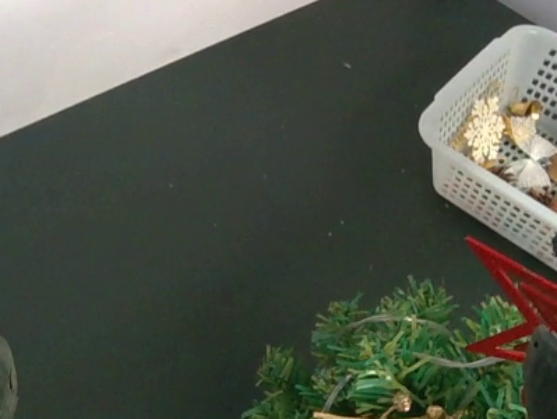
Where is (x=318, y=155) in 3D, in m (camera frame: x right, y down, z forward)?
(0.048, -0.064, 0.652)

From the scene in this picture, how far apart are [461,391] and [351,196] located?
0.39 m

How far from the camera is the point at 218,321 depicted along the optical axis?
529mm

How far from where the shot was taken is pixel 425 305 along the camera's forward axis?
0.33m

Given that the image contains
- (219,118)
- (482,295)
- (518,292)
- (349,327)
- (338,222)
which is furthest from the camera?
(219,118)

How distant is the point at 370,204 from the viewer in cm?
61.5

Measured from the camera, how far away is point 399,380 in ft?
0.84

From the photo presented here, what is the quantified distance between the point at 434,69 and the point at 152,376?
539 mm

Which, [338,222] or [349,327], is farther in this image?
[338,222]

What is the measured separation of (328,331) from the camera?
31.8cm

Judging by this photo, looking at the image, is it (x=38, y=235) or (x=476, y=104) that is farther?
(x=476, y=104)

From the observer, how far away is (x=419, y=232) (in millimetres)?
598

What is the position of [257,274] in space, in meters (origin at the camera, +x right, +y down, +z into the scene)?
(-0.021, 0.065, 0.559)

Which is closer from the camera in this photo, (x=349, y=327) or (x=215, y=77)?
(x=349, y=327)

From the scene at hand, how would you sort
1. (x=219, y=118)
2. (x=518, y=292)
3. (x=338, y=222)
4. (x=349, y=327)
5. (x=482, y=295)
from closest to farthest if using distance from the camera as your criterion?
(x=518, y=292), (x=349, y=327), (x=482, y=295), (x=338, y=222), (x=219, y=118)

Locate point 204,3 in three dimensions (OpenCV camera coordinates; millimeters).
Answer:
(-97, -269, 698)

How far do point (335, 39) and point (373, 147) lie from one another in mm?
207

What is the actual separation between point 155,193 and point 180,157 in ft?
0.19

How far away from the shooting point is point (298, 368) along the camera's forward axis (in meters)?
0.34

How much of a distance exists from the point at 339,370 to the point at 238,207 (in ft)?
1.11

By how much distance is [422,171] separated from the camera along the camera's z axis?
0.65 m

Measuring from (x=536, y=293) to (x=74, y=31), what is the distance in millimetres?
583

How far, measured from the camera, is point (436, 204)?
62.0 centimetres
